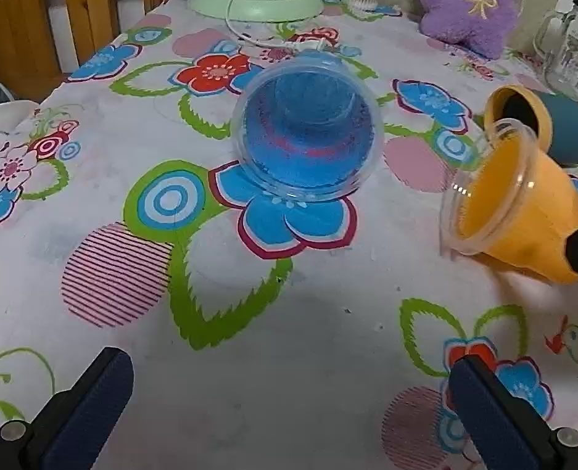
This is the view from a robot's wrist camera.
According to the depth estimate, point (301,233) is 19.4 centimetres from the camera.
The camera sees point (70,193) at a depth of 19.6 centimetres.
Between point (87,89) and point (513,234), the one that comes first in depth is point (513,234).
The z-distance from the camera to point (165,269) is 17.3 centimetres.
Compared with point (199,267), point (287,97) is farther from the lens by 5.2 centimetres.
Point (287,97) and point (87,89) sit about 17.5 centimetres from each other.
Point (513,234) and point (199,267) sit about 15.0 centimetres from each other.
